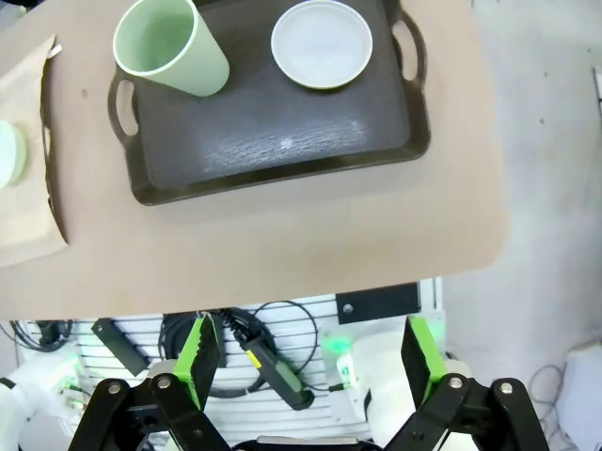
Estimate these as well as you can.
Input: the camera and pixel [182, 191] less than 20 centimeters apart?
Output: no
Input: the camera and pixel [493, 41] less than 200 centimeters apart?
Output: yes
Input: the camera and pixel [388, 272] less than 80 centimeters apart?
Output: yes
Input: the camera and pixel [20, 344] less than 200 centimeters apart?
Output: yes
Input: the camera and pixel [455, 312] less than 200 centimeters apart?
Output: yes
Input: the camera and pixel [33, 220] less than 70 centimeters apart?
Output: yes
